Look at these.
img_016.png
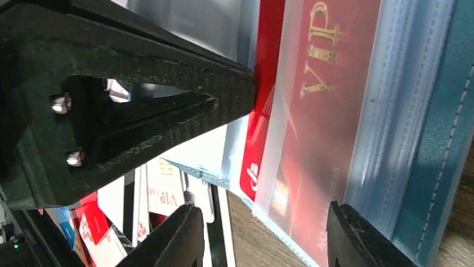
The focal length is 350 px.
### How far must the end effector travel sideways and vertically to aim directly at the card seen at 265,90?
0.0 cm to the right, then 2.3 cm up

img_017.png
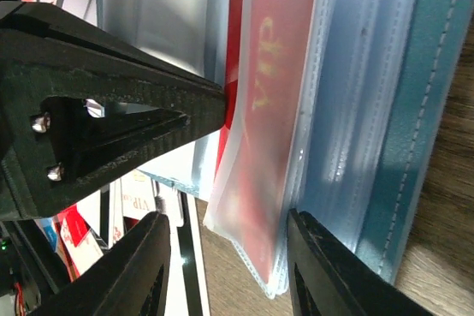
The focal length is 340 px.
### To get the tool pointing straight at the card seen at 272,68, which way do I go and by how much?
1.2 cm to the right, then 4.2 cm up

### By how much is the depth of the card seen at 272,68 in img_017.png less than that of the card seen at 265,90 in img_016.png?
2.6 cm

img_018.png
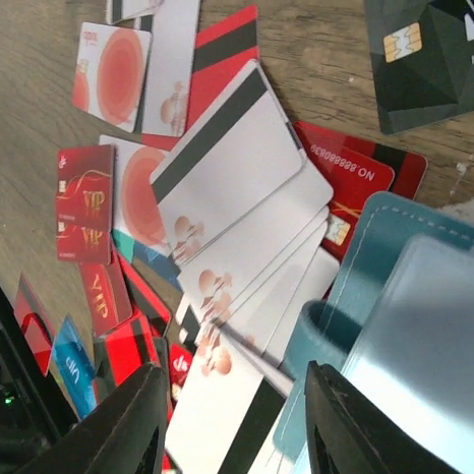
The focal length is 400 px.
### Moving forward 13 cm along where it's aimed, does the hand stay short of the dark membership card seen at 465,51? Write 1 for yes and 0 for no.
0

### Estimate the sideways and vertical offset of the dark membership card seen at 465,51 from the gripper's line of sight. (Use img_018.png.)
6.5 cm to the right, then 7.4 cm up

